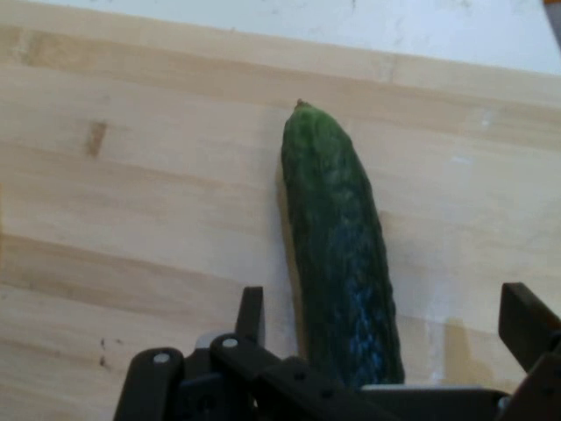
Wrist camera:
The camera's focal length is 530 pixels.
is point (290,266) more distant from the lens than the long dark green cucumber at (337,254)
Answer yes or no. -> yes
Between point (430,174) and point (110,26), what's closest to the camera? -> point (430,174)
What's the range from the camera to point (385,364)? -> 0.202 meters
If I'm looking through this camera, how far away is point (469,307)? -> 0.244 meters
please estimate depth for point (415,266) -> 0.251 meters
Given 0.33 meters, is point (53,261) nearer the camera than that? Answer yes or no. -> yes
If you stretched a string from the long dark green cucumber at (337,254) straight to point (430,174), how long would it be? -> 0.083 meters
